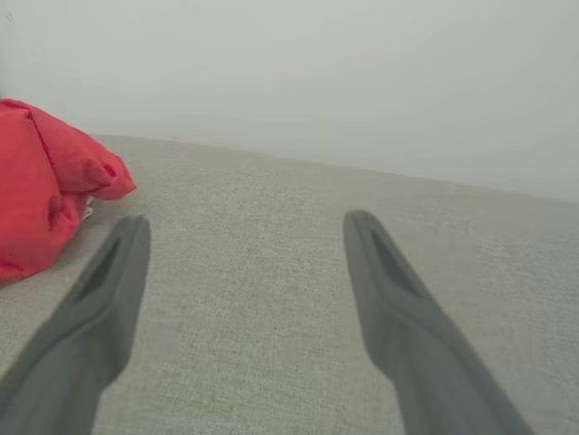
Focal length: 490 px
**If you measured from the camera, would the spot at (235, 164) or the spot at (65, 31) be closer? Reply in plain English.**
The spot at (235, 164) is closer.

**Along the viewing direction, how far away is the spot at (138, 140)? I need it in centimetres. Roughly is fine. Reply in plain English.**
Estimated at 53 cm.

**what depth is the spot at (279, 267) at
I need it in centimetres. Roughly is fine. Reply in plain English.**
About 34 cm.

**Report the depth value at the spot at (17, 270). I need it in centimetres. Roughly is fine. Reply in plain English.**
That's 30 cm.

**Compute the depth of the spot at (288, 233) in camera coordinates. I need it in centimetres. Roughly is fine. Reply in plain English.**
The camera is 37 cm from the spot at (288, 233).

